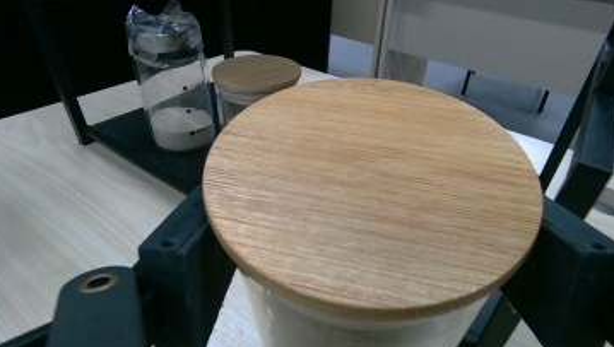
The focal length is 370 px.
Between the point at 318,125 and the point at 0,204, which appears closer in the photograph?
the point at 318,125

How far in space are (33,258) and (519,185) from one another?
29.8 centimetres

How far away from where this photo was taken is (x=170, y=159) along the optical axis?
1.116ft

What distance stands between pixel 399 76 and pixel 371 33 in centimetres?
30.6

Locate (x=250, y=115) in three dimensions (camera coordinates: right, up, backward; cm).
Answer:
(-1.2, 1.2, -7.8)

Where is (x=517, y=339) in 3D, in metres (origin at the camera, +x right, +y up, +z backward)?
(0.125, -0.098, -0.212)

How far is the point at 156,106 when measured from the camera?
323 millimetres

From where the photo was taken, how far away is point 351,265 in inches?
2.05

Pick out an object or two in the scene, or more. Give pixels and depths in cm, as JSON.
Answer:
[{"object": "wooden-lidded jar", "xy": [371, 195], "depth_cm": 6.1}]

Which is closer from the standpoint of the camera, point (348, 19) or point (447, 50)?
point (447, 50)

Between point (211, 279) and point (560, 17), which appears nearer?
point (211, 279)

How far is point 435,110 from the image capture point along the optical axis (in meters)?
0.08

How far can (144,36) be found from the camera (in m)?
0.29

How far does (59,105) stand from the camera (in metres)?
0.45

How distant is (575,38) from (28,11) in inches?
60.11

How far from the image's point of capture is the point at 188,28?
0.997 ft

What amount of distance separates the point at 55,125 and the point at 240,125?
417mm

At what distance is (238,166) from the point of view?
0.07 metres
